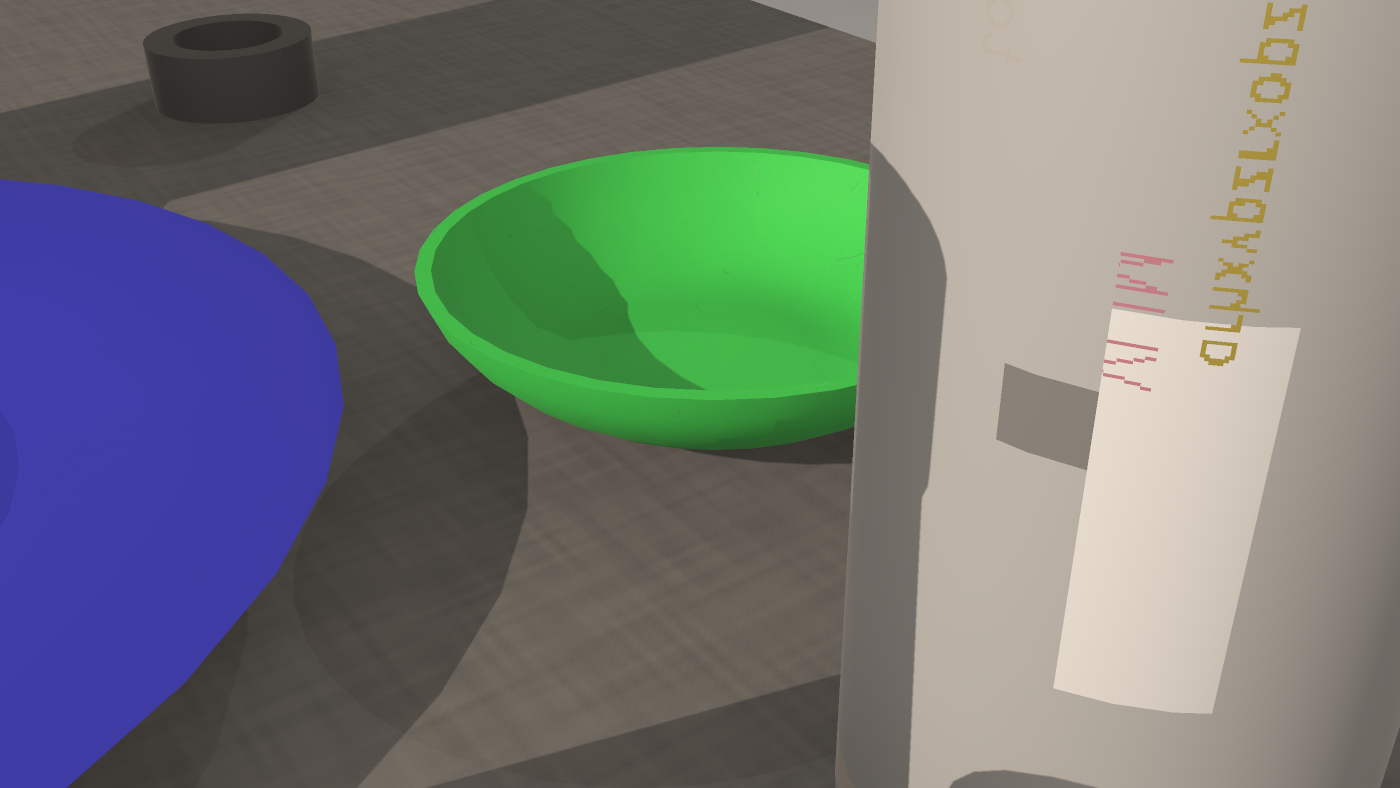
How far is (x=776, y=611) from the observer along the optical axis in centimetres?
21.7

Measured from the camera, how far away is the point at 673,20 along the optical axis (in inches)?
19.84

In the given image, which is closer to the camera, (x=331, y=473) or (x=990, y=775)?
(x=990, y=775)

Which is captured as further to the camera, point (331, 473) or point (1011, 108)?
point (331, 473)

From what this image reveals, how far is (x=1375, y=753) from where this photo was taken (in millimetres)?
141

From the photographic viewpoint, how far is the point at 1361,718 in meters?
0.134

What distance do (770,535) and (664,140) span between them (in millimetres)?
190

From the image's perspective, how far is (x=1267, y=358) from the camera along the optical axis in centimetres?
11.1

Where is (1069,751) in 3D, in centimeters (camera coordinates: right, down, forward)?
(3.5, 3.4, 13.4)

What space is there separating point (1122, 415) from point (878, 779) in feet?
0.195

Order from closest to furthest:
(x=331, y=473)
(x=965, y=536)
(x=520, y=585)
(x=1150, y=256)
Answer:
1. (x=1150, y=256)
2. (x=965, y=536)
3. (x=520, y=585)
4. (x=331, y=473)

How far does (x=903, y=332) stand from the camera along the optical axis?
131 millimetres

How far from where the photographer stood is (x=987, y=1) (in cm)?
10.9

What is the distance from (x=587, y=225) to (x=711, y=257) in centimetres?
2.8

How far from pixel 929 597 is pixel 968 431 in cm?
2.0

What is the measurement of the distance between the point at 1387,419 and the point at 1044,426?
0.088 feet

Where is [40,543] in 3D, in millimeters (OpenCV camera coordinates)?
(-103, 23, 221)

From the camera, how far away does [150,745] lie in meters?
0.193

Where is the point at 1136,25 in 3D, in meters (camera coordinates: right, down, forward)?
(0.031, -0.026, 0.102)

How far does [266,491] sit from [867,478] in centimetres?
11.0

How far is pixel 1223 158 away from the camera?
104 millimetres

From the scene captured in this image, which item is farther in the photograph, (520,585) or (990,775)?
(520,585)

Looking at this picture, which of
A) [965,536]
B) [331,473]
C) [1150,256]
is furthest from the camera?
[331,473]
